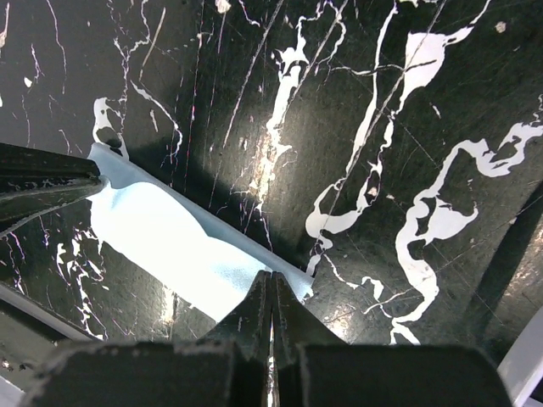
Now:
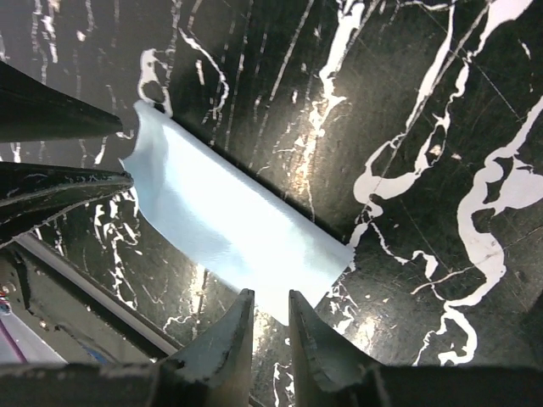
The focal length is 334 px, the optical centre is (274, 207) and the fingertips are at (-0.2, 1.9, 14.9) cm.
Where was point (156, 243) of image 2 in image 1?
[123, 278]
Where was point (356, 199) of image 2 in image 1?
[309, 234]
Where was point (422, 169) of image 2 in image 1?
[362, 207]
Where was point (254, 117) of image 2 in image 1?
[210, 162]
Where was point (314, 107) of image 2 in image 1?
[264, 154]
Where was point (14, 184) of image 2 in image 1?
out of view
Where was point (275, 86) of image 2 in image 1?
[226, 135]
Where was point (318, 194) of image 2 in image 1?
[274, 230]
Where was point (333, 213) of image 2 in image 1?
[289, 247]
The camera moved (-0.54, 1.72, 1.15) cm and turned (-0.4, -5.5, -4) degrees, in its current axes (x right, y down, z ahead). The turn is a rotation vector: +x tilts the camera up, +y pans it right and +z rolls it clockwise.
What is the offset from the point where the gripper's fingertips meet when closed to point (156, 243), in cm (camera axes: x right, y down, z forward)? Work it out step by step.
Match in image 1: (123, 278)
Lens distortion: small
Corrected for the turn = (123, 278) rotated by (0.4, 5.5, 4) degrees = (156, 264)
Parallax in y = 264 - 243 = 21 px
Pixels from centre = 264 - 207 = 57 px
Depth = (focal length * move down - pixels from centre * move ahead) / parallax = (334 * 1.72 - 57 * 1.15) / 21 = (574.48 - 65.55) / 21 = 508.93 / 21 = 24.2 cm
Right of the camera = (x - centre x) * depth / focal length = (156 - 274) * 24.2 / 334 = -8.5 cm
Down from the camera = (y - centre y) * depth / focal length = (243 - 207) * 24.2 / 334 = 2.6 cm
Offset = (right, down, depth) - fingertips = (-8.5, 2.6, 24.2) - (-0.2, 1.9, 14.9) = (-8.3, 0.7, 9.3) cm
Would the fingertips close on that exact spot? no
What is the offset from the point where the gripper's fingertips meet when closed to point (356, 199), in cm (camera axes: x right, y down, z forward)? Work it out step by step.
Match in image 1: (309, 234)
Lens distortion: small
Corrected for the turn = (309, 234) rotated by (0.4, 5.5, 4) degrees = (340, 236)
Parallax in y = 236 - 199 = 37 px
Pixels from centre = 236 - 207 = 29 px
Depth = (focal length * move down - pixels from centre * move ahead) / parallax = (334 * 1.72 - 29 * 1.15) / 37 = (574.48 - 33.35) / 37 = 541.13 / 37 = 14.6 cm
Right of the camera = (x - centre x) * depth / focal length = (356 - 274) * 14.6 / 334 = 3.6 cm
Down from the camera = (y - centre y) * depth / focal length = (199 - 207) * 14.6 / 334 = -0.3 cm
Offset = (right, down, depth) - fingertips = (3.6, -0.3, 14.6) - (-0.2, 1.9, 14.9) = (3.8, -2.2, -0.3) cm
Would the fingertips close on that exact spot? no
